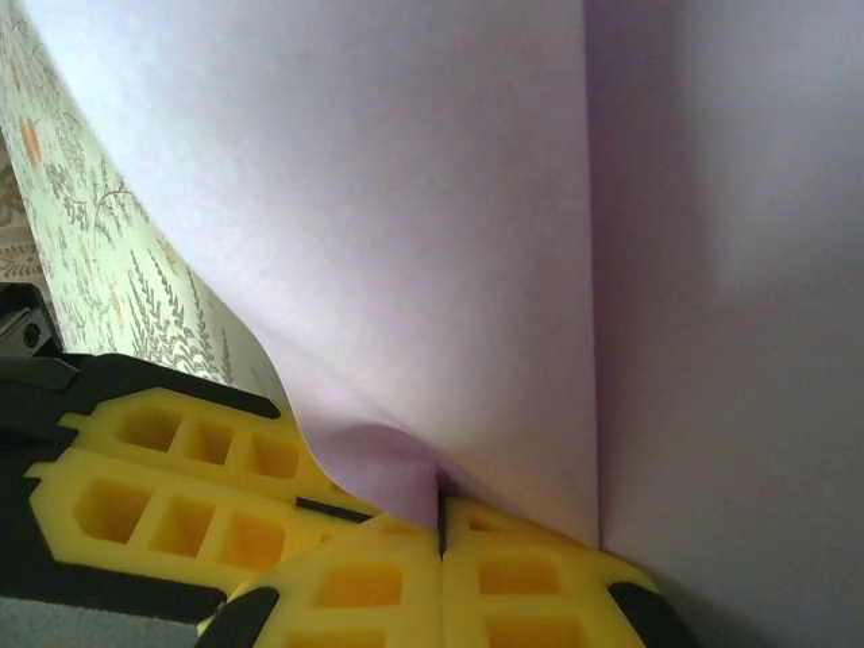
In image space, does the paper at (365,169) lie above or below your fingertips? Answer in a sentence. In the image, the paper at (365,169) is above the fingertips.
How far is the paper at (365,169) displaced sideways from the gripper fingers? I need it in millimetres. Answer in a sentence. The side-to-side move that centers the gripper on the paper at (365,169) is 10 mm left.
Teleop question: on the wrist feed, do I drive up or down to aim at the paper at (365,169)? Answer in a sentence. In my own camera frame, to point at the paper at (365,169) I have to go up.
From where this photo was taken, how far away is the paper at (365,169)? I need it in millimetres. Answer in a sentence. The camera's distance to the paper at (365,169) comes out to 62 mm.
